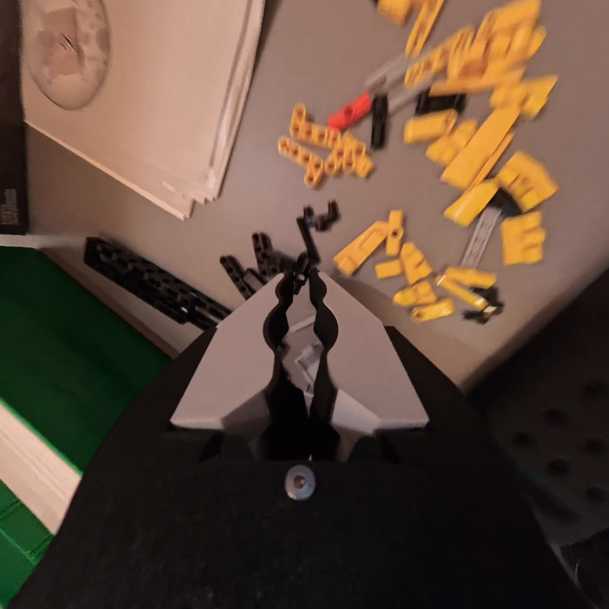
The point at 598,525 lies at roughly 14.0 centimetres from the camera.
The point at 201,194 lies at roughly 18.1 centimetres from the camera.
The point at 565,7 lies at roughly 11.3 centimetres from the camera.
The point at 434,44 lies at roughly 12.8 centimetres from the camera.
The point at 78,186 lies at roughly 21.1 centimetres from the camera.
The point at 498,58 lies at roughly 12.0 centimetres from the camera.
